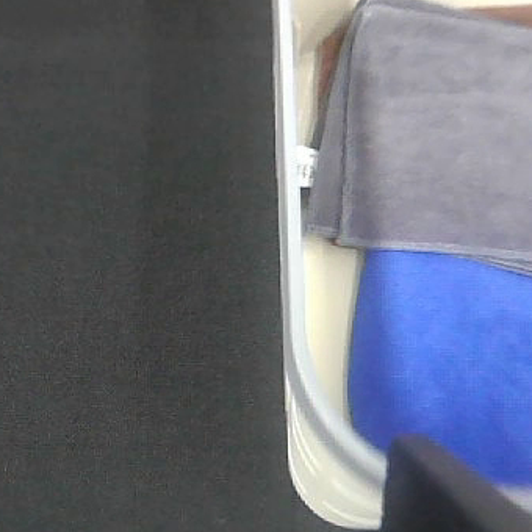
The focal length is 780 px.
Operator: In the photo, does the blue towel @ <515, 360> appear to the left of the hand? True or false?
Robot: False
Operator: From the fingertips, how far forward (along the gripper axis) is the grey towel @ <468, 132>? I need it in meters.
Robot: Roughly 0.379 meters ahead of the tips.
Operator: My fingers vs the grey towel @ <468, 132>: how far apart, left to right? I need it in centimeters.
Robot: 18.5 centimeters to the right, more or less.
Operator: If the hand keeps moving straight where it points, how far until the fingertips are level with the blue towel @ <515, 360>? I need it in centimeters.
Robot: The blue towel @ <515, 360>: 27.5 centimeters.
